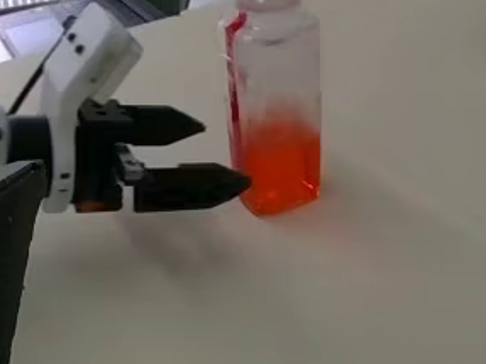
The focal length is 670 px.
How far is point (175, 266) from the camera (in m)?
0.410
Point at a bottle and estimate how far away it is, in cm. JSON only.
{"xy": [273, 38], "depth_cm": 38.1}
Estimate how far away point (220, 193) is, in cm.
41.1
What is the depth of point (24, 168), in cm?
9.9
